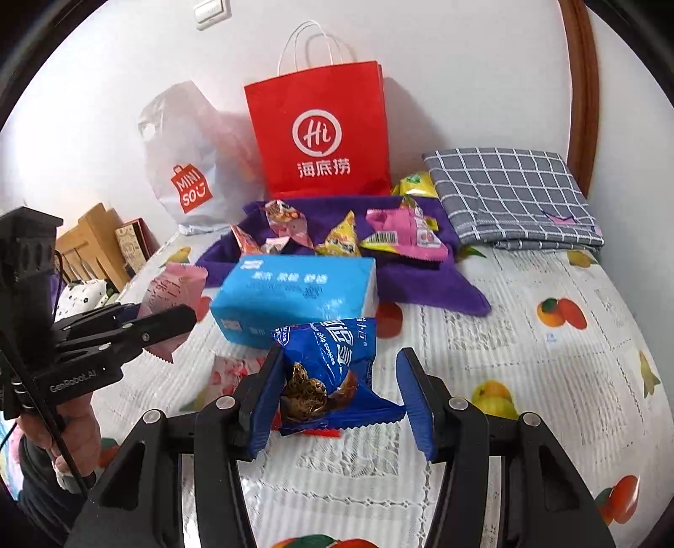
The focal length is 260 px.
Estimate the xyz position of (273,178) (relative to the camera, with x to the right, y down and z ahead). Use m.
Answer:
(-0.129, -0.203, 0.446)

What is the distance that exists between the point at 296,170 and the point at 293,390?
0.415 meters

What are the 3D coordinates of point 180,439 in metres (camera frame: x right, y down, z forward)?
(-0.051, 0.048, 0.060)

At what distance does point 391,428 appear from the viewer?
0.179 metres

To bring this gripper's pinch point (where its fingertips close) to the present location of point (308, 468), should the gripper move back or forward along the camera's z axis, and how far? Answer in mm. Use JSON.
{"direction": "forward", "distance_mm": 31}

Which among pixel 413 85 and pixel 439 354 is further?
pixel 413 85

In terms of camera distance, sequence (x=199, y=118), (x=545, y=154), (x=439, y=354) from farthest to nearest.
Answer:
(x=545, y=154) → (x=199, y=118) → (x=439, y=354)

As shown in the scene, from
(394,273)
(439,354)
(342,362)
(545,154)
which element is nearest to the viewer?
(342,362)

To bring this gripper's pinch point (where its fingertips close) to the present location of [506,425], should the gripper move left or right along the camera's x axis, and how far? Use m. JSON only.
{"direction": "right", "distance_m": 0.053}

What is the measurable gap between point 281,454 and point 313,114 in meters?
0.447

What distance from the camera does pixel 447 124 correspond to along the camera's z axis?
0.421 metres

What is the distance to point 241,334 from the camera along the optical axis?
0.816 feet

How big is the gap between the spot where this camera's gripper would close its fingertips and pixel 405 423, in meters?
0.100

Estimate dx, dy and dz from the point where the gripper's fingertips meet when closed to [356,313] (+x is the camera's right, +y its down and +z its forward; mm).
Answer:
(10, -15, 75)

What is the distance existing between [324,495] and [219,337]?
0.205m

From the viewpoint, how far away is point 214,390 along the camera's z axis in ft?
0.676

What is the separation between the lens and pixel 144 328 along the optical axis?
0.122 m

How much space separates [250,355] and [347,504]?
0.566 ft

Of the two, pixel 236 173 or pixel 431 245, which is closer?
pixel 431 245

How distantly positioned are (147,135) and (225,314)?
1.320 feet

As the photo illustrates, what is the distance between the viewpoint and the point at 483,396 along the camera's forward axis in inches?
7.29

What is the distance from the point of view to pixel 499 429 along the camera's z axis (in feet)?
0.205

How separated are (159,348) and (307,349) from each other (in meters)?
0.107

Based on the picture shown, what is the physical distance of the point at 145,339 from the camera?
0.122m

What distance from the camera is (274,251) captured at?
0.353 metres

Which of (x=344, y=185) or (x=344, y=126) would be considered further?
(x=344, y=185)

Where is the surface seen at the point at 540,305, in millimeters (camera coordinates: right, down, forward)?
(234, 22, 242)
